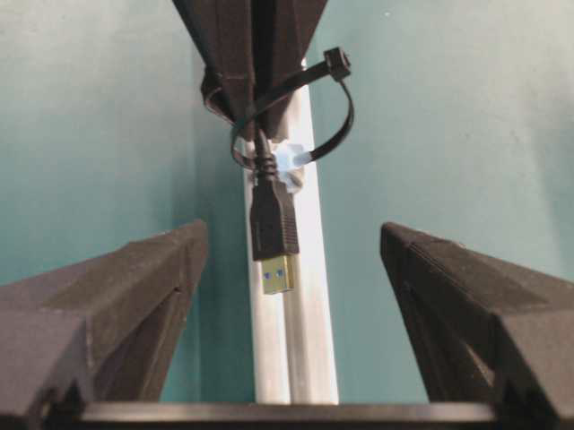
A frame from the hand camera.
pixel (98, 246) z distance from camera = 245 mm.
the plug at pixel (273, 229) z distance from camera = 199 mm.
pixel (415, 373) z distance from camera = 238 mm.
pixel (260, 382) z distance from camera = 214 mm.
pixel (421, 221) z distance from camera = 261 mm.
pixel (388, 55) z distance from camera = 289 mm.
